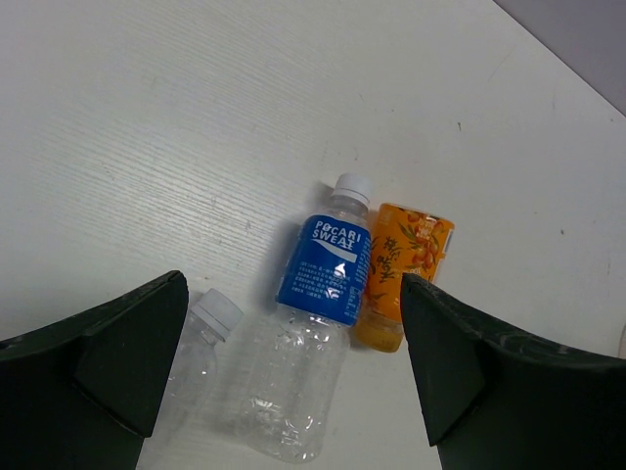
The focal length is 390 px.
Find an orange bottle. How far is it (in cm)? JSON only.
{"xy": [412, 239], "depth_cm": 29.1}
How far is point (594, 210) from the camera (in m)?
0.510
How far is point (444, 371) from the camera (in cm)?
10.0
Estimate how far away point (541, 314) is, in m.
0.452
